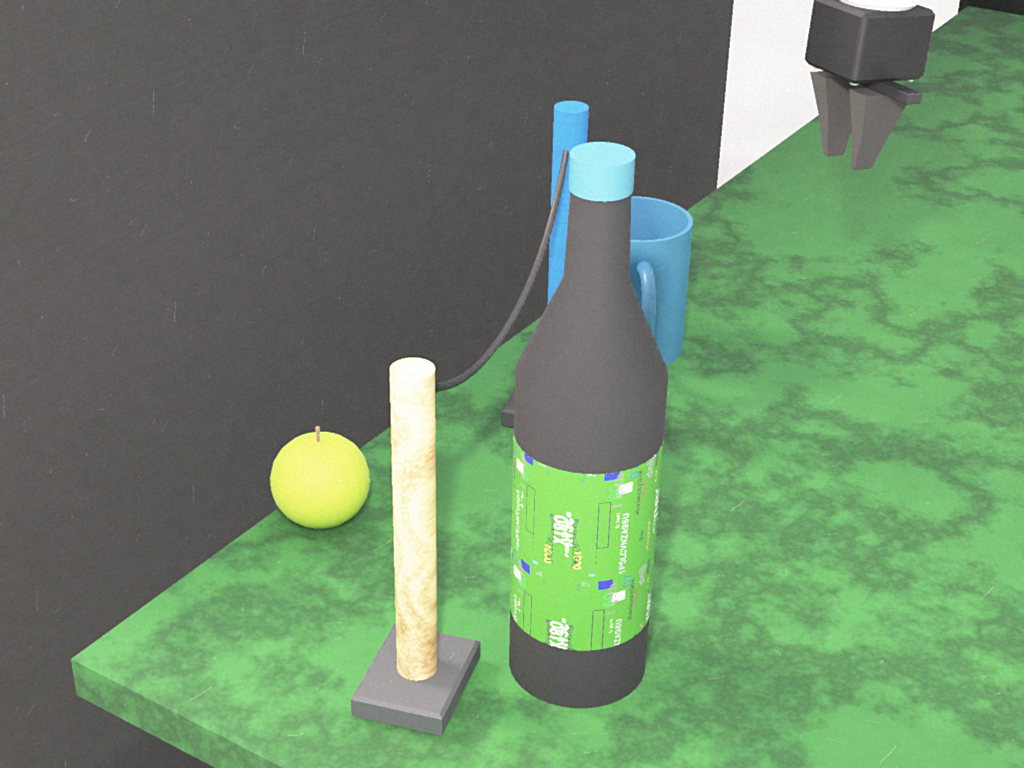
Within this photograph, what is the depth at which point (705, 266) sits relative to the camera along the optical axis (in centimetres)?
130.7

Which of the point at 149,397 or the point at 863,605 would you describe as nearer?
the point at 863,605

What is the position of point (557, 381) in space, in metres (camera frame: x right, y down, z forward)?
(0.022, -0.001, 0.743)

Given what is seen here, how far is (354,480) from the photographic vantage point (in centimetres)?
94.7

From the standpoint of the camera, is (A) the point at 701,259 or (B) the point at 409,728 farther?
(A) the point at 701,259

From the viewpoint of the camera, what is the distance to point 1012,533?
980 millimetres

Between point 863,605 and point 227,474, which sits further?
point 227,474

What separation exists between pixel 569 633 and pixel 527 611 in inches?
1.01

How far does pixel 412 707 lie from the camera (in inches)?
31.87

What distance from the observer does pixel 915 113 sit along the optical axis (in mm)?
1636

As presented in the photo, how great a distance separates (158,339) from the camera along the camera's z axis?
1.35 meters

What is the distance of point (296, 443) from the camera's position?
955mm

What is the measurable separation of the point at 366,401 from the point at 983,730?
3.106 feet

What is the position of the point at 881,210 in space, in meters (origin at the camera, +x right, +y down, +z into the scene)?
(0.336, -0.158, 1.415)

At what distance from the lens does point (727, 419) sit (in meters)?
1.09

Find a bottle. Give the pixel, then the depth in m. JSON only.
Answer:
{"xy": [587, 458], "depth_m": 0.753}

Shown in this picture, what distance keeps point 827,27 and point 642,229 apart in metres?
0.33

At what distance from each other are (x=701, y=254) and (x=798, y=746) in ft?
1.96
